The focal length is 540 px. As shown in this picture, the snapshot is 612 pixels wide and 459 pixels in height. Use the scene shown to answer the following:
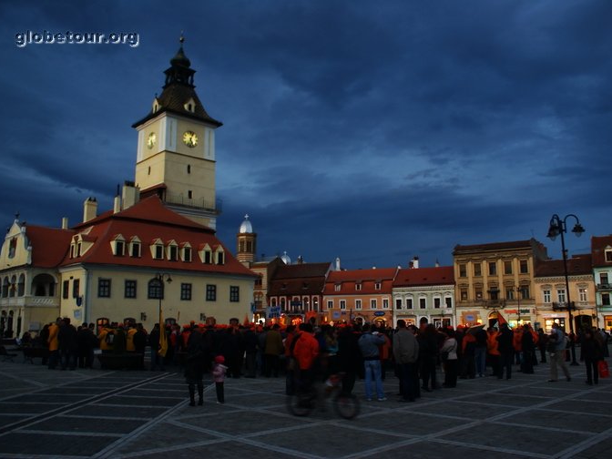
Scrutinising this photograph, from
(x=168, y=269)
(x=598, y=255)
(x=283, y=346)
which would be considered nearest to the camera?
(x=283, y=346)

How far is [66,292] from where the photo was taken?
43.6 metres

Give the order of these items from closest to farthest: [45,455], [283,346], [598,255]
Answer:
[45,455], [283,346], [598,255]

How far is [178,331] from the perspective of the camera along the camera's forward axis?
2264cm

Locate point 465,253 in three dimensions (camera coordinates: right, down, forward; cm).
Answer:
(2095, 316, 7081)

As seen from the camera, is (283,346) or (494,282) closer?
(283,346)

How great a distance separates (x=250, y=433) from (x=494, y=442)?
13.6ft

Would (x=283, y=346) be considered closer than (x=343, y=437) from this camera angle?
No

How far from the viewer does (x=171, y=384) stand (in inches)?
679

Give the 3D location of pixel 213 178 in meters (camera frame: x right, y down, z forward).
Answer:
(-11.11, -6.08, 65.63)

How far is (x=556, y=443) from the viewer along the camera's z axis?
8.65 m

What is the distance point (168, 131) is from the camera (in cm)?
6211

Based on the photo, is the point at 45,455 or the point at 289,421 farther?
the point at 289,421

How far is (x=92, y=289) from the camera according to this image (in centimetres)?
4067

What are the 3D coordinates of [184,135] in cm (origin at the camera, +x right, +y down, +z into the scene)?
(-1417, -1099, 6370)

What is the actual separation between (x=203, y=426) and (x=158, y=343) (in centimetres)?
1250

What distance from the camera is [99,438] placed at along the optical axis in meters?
9.09

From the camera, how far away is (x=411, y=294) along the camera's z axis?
2912 inches

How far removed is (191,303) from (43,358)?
71.5 ft

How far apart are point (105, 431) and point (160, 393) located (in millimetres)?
5384

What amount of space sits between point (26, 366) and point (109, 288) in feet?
59.7

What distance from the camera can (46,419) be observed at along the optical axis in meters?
10.8

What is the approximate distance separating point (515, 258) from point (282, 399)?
5961 centimetres
